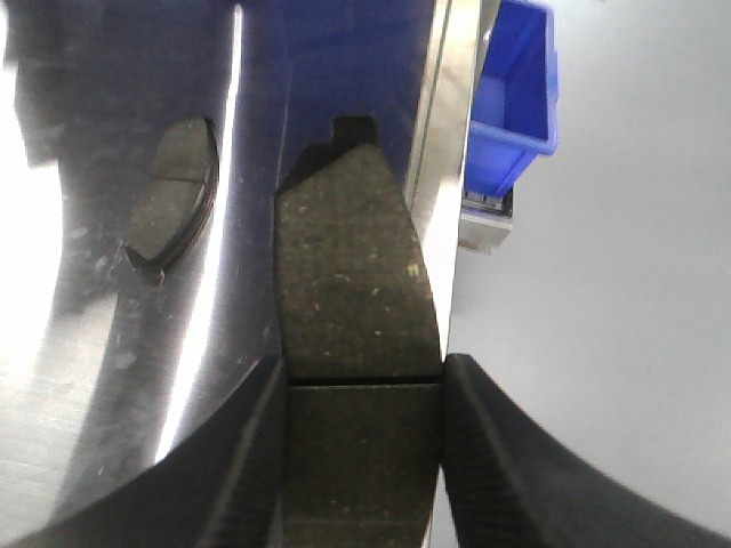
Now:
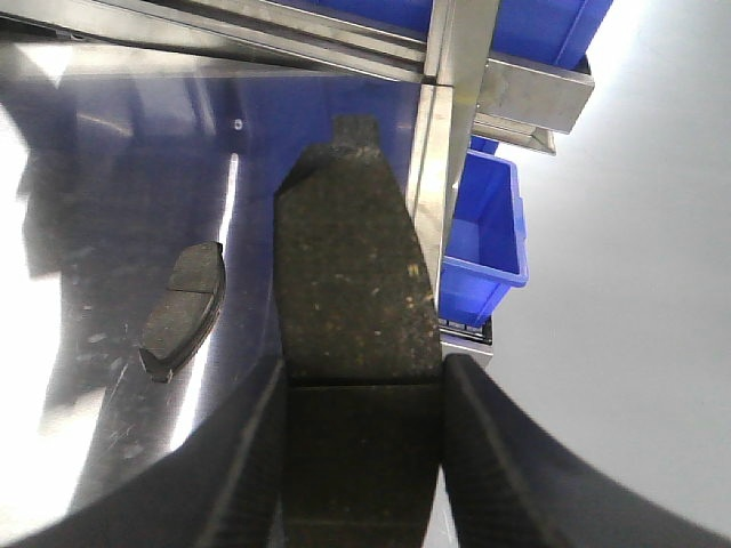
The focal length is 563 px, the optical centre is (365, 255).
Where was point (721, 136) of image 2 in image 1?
out of view
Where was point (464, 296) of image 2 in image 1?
[486, 166]
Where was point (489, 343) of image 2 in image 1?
[509, 214]
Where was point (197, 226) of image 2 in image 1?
[183, 99]
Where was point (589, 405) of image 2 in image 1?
[607, 274]
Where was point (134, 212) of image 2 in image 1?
[109, 82]
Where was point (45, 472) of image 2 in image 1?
[31, 383]
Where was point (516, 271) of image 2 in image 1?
[545, 136]
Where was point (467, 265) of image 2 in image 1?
[492, 133]
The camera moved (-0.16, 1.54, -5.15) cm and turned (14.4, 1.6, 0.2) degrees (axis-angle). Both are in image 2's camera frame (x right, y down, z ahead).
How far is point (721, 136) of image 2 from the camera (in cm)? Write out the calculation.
In image 1: out of view, so can't triangulate
Estimated depth ≈ 210.0 cm
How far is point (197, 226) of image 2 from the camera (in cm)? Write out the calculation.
In image 1: (183, 99)
Lens distortion: small
With the camera's turn undone = (183, 99) rotated by (-14.4, -1.6, -0.2) degrees = (172, 244)
Shift in x = 172 - 197 = -25 px
Pixels from centre = 172 - 365 = -193 px
Depth = (focal length * move right - pixels from centre * move ahead) / shift = (563 * (-0.16) - (-193) * (-5.15)) / (-25) = (-90.08 - 993.95) / (-25) = -1084.03 / (-25) = 43.4 cm
